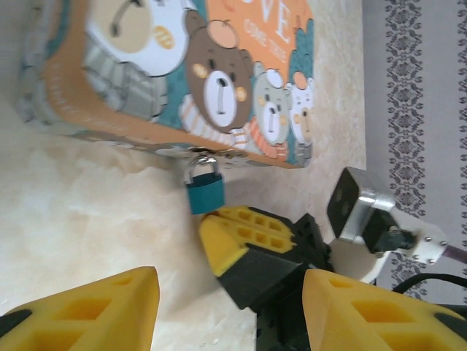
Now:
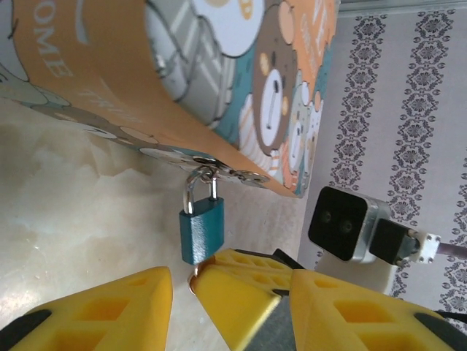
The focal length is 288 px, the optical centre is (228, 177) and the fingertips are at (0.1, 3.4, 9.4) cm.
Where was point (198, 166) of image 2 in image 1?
[197, 155]
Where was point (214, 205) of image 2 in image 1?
[217, 180]
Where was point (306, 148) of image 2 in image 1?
[293, 123]
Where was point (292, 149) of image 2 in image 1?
[266, 126]
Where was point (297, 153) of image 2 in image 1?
[277, 128]
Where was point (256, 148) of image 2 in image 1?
[208, 129]
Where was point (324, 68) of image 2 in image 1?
[301, 50]
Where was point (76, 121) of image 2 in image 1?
[103, 140]
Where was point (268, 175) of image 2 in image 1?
[237, 148]
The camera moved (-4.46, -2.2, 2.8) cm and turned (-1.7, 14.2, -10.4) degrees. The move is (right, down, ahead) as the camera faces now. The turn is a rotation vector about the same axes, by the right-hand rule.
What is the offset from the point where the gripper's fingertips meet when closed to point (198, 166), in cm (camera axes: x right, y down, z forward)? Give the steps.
Same point in image 1: (197, 155)
Lens distortion: small
Without the rotation = (197, 155) rotated by (1.7, -14.2, 10.4) degrees = (127, 133)
Disparity in x = 127 - 198 = -71 px
Pixels from centre = 127 - 228 = -101 px
Depth = (focal length * move right - pixels from centre * move ahead) / disparity = (288 * (-4.46) - (-101) * 2.8) / (-71) = (-1284.48 - (-282.8)) / (-71) = -1001.68 / (-71) = 14.1 cm
Right of the camera = (x - centre x) * depth / focal length = (198 - 228) * 14.1 / 288 = -1.5 cm
Down from the camera = (y - centre y) * depth / focal length = (166 - 177) * 14.1 / 288 = -0.5 cm
Offset = (right, down, depth) - fingertips = (-1.5, -0.5, 14.1) - (0.1, 3.4, 9.4) = (-1.6, -3.9, 4.7) cm
Between the fingers? no
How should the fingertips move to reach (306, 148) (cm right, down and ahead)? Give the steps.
Same point in image 1: (293, 123)
Lens distortion: small
Without the rotation = (293, 123) rotated by (1.7, -14.2, 10.4) degrees = (230, 122)
Disparity in x = 230 - 306 = -76 px
Pixels from centre = 230 - 228 = 2 px
Depth = (focal length * move right - pixels from centre * move ahead) / disparity = (288 * (-4.46) - 2 * 2.8) / (-76) = (-1284.48 - 5.6) / (-76) = -1290.08 / (-76) = 17.0 cm
Right of the camera = (x - centre x) * depth / focal length = (306 - 228) * 17.0 / 288 = 4.6 cm
Down from the camera = (y - centre y) * depth / focal length = (148 - 177) * 17.0 / 288 = -1.7 cm
Offset = (right, down, depth) - fingertips = (4.6, -1.7, 17.0) - (0.1, 3.4, 9.4) = (4.5, -5.1, 7.6) cm
Between the fingers? no
